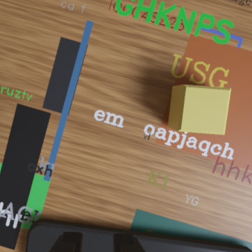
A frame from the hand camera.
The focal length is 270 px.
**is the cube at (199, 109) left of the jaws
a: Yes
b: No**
b

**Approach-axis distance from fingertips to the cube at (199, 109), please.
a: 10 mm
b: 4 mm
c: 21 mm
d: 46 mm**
d

